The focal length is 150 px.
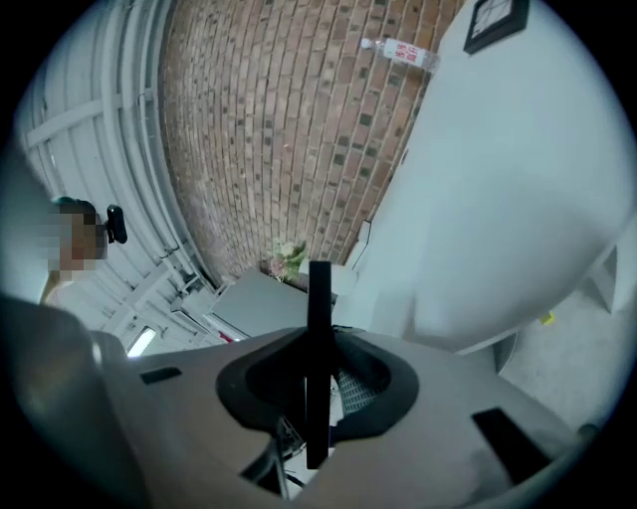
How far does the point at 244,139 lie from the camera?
62.6cm

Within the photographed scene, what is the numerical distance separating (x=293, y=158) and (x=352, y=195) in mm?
325

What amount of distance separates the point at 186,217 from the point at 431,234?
199.0 centimetres

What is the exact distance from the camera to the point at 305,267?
0.520m

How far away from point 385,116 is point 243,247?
1.297m

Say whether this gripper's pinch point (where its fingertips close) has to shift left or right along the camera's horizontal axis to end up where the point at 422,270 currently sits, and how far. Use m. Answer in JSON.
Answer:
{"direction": "right", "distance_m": 0.132}

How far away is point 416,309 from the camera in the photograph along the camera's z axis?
0.438 ft

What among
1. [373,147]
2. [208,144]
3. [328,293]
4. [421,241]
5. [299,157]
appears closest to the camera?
[328,293]

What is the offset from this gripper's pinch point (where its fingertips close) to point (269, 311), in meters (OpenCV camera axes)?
(-0.342, 0.412, 0.899)

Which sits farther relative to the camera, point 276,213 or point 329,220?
point 276,213

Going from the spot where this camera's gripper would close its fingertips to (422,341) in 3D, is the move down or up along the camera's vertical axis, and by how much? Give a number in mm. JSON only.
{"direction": "down", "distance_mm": 30}

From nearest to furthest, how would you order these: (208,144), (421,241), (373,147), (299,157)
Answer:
(421,241), (373,147), (299,157), (208,144)

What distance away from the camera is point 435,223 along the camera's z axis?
0.522 ft

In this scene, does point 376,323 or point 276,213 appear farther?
point 276,213

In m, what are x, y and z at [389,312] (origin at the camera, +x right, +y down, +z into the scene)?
(0.106, 0.095, 0.196)

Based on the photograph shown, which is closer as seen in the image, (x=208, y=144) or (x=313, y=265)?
(x=313, y=265)

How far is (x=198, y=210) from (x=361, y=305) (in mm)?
1530

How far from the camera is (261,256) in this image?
1.216m

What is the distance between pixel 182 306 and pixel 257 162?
7.870 feet

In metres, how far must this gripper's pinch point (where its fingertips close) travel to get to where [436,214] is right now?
0.198

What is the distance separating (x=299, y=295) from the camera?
1.147 metres

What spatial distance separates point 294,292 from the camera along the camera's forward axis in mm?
1158

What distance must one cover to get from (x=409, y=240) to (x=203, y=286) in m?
2.772

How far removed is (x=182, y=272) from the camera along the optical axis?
1633mm

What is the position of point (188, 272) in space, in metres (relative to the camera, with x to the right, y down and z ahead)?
(-1.710, 0.335, 1.607)

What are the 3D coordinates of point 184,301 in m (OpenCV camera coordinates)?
(-1.986, 0.811, 1.723)

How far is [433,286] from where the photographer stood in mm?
121
